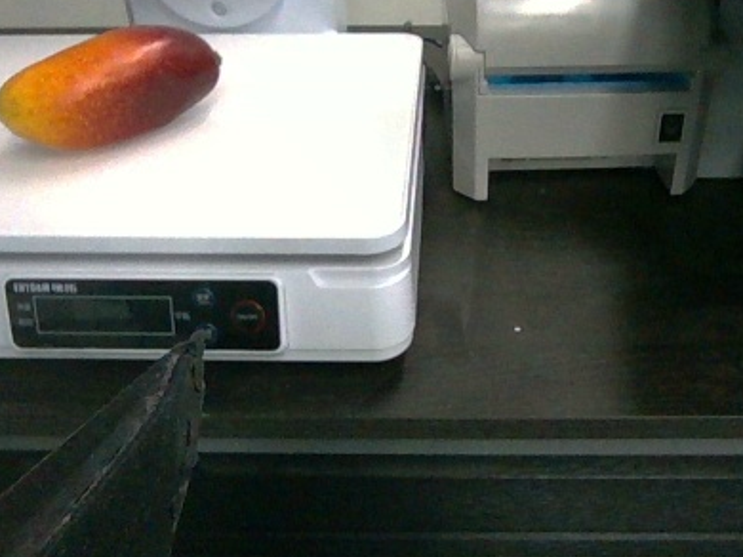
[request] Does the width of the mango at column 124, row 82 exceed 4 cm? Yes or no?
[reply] yes
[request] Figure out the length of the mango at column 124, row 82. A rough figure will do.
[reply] I'd put the mango at column 124, row 82 at 11 cm.
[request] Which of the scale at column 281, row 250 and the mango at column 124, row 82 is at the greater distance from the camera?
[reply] It would be the mango.
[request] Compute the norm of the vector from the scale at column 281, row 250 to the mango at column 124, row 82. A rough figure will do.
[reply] Somewhere around 14 cm.
